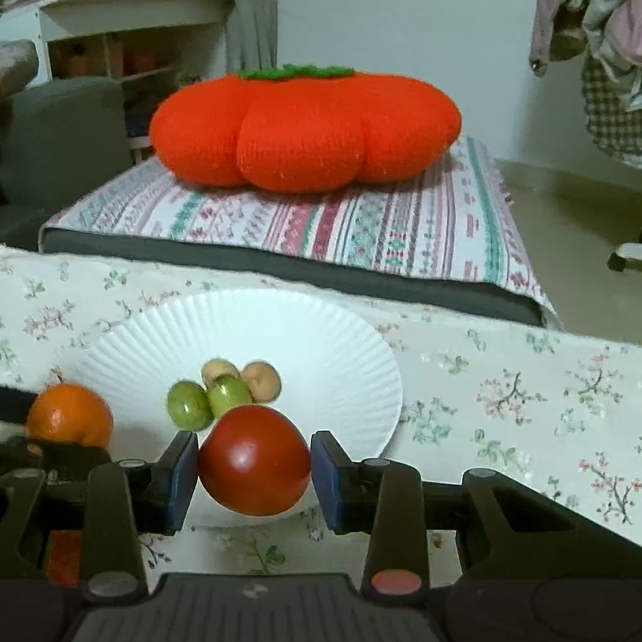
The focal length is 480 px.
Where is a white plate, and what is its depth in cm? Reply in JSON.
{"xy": [341, 377], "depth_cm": 31.0}
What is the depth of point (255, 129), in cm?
42.7
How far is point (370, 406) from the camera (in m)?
0.273
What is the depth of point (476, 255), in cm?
39.6
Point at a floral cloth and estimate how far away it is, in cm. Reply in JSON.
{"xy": [618, 432], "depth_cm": 27.5}
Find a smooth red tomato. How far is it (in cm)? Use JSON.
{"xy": [255, 461], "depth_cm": 13.7}
